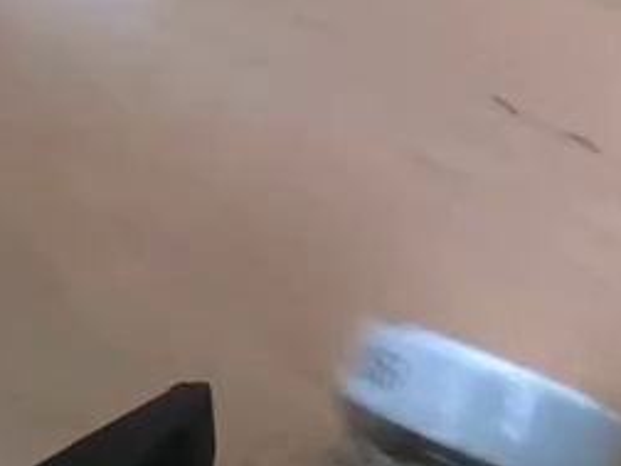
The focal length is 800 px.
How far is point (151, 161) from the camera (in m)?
0.180
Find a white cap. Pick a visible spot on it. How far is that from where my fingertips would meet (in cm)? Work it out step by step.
Where the fingertips would meet: pixel (465, 409), depth ≈ 10.9 cm
White cap: pixel (439, 388), depth ≈ 10.7 cm
Ahead = object depth − fingertip depth = 10.7 − 10.9 = -0.2 cm
Right of the fingertips ≈ -0.4 cm
Down from the fingertips ≈ -0.3 cm
Distance = √(ahead² + right² + down²) = √((-0.2)² + (-0.4)² + (-0.3)²) = 0.5 cm
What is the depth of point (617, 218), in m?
0.150
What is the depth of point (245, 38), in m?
0.180
